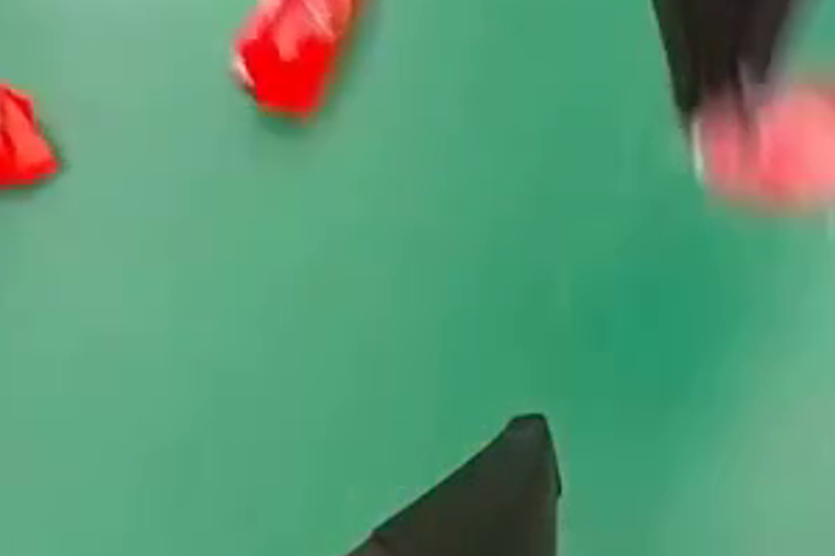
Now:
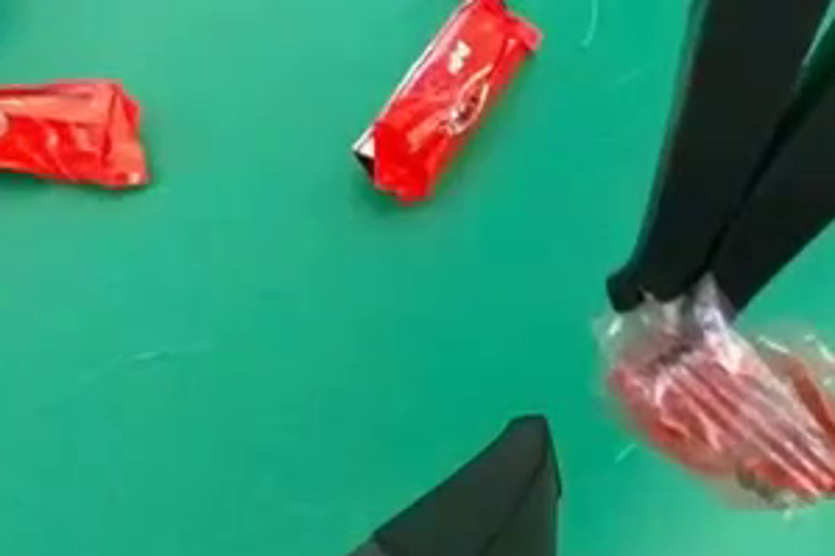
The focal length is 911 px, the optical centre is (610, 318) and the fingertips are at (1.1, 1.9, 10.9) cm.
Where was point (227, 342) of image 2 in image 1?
[170, 289]
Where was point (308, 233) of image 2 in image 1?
[219, 174]
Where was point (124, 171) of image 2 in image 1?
[34, 164]
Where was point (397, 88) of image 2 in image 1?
[257, 3]
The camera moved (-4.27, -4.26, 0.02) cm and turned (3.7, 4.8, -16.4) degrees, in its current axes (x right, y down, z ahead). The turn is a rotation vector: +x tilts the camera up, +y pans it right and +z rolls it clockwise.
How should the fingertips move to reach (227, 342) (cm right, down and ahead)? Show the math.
In image 1: (170, 289)
Lens distortion: small
Without the rotation = (170, 289) rotated by (-3.7, -4.8, 16.4) degrees = (94, 208)
Parallax in y = 208 - 342 = -134 px
Pixels from centre = 208 - 318 = -110 px
Depth = (focal length * move down - pixels from centre * move ahead) / parallax = (911 * (-4.26) - (-110) * 0.02) / (-134) = (-3880.86 - (-2.2)) / (-134) = -3878.66 / (-134) = 28.9 cm
Right of the camera = (x - centre x) * depth / focal length = (227 - 610) * 28.9 / 911 = -12.2 cm
Down from the camera = (y - centre y) * depth / focal length = (342 - 318) * 28.9 / 911 = 0.8 cm
From the fingertips = (right, down, depth) - fingertips = (-12.2, 0.8, 28.9) - (1.1, 1.9, 10.9) = (-13.3, -1.1, 18.0) cm
Would the fingertips close on that exact spot? no
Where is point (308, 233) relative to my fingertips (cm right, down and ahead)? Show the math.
In image 1: (219, 174)
Lens distortion: small
Without the rotation = (219, 174) rotated by (-3.7, -4.8, 16.4) degrees = (182, 111)
Parallax in x = 182 - 308 = -126 px
Pixels from centre = 182 - 610 = -428 px
Depth = (focal length * move right - pixels from centre * move ahead) / parallax = (911 * (-4.27) - (-428) * 0.02) / (-126) = (-3889.97 - (-8.56)) / (-126) = -3881.41 / (-126) = 30.8 cm
Right of the camera = (x - centre x) * depth / focal length = (308 - 610) * 30.8 / 911 = -10.2 cm
Down from the camera = (y - centre y) * depth / focal length = (233 - 318) * 30.8 / 911 = -2.9 cm
From the fingertips = (right, down, depth) - fingertips = (-10.2, -2.9, 30.8) - (1.1, 1.9, 10.9) = (-11.3, -4.8, 19.9) cm
Would the fingertips close on that exact spot? no
